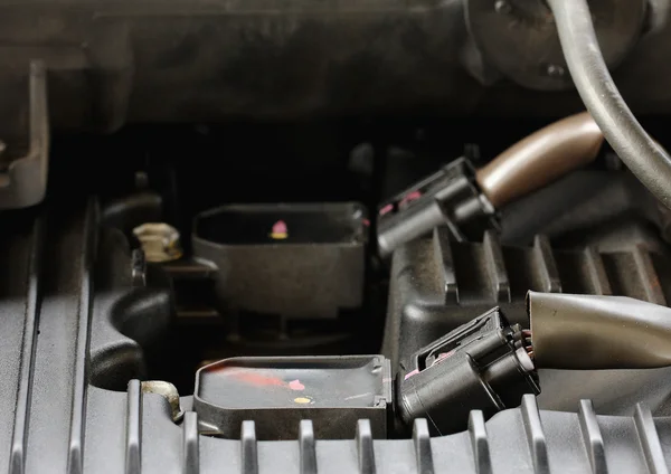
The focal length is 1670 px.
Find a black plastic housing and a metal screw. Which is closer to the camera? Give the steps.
Black plastic housing: at (294, 396), depth ~ 43.7 cm
Metal screw: at (159, 242), depth ~ 53.7 cm
Depths: 43.7 < 53.7
Answer: black plastic housing
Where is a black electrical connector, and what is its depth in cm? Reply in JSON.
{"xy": [468, 373], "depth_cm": 42.9}
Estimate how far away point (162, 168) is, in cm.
56.8
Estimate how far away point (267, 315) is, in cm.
53.6
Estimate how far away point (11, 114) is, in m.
0.514
